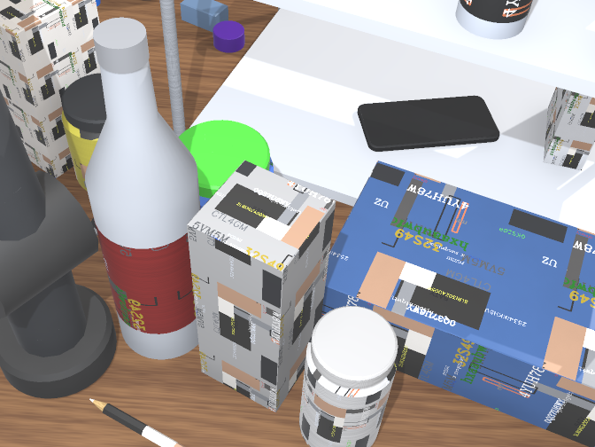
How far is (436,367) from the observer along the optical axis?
0.615m

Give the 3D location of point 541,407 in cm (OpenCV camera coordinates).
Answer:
(19.2, 14.5, 59.4)

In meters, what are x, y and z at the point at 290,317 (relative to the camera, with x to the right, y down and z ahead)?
(-0.005, 0.065, 0.529)

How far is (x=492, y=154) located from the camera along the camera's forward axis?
0.802 meters

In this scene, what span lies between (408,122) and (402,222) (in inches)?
8.01

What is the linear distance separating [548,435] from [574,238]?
16.5 centimetres

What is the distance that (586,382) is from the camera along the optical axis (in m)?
0.553

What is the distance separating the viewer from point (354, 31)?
93.1 centimetres

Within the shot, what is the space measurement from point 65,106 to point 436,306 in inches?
14.71

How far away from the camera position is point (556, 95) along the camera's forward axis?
816mm

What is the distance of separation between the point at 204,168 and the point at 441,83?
0.379 metres

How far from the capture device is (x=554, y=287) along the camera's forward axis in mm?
608

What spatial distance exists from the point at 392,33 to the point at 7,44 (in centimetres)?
32.9

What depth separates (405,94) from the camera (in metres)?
0.859

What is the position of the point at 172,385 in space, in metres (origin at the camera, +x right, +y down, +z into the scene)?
(-0.103, 0.133, 0.626)

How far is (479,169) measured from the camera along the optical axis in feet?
2.579

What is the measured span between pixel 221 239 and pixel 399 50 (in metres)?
0.510

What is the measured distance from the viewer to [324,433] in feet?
1.824
